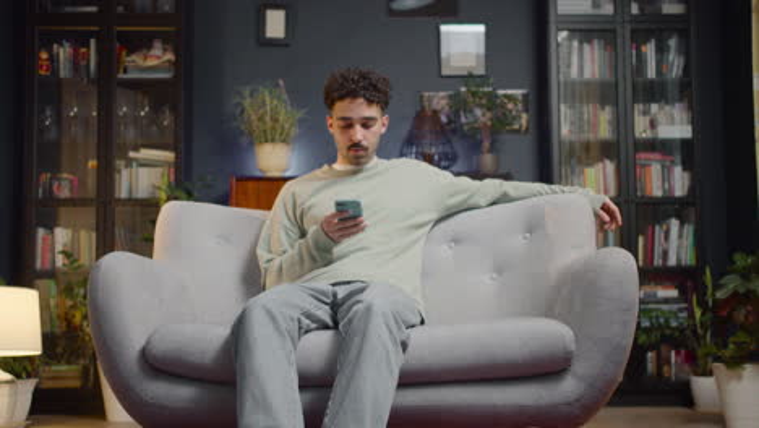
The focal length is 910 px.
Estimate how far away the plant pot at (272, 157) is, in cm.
477.7
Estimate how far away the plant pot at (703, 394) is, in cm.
444.1
